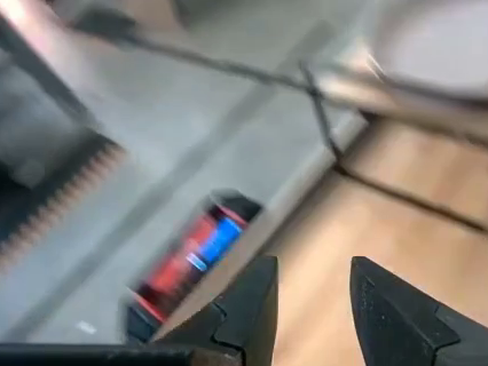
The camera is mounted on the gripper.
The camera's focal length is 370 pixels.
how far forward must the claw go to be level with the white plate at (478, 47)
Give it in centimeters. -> 27.0 cm
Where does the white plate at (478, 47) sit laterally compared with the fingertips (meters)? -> Right 0.165 m
